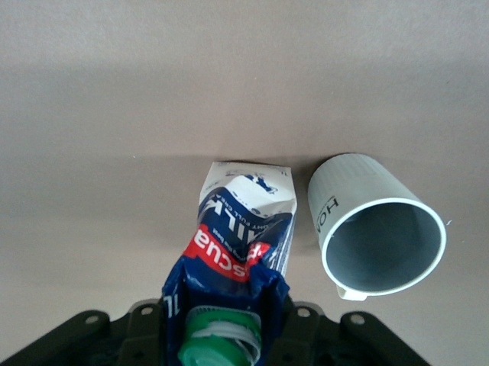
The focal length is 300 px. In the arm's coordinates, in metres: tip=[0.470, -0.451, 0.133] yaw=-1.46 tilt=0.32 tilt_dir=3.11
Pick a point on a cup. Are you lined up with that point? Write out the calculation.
Cup: at (383, 239)
Going straight down, the gripper lands at: (242, 192)
Gap right in the picture ≈ 0.125 m
Gap up in the picture ≈ -0.026 m
Picture right, in the arm's axes = (cos(yaw), sin(yaw)) = (cos(-1.46), sin(-1.46)) = (0.111, -0.994)
Picture up, in the arm's axes = (-sin(yaw), cos(yaw)) = (0.994, 0.111)
Move = gap right × picture right + gap up × picture up = 0.125 × (0.111, -0.994) + (-0.026) × (0.994, 0.111) = (-0.012, -0.127) m
Goal = tip + move = (0.470, -0.451) + (-0.012, -0.127) = (0.458, -0.578) m
Distance to move = √((-0.012)² + (-0.127)²) = 0.128 m
Lined up (within 0.02 m)? 0.128 ≥ 0.02, so no
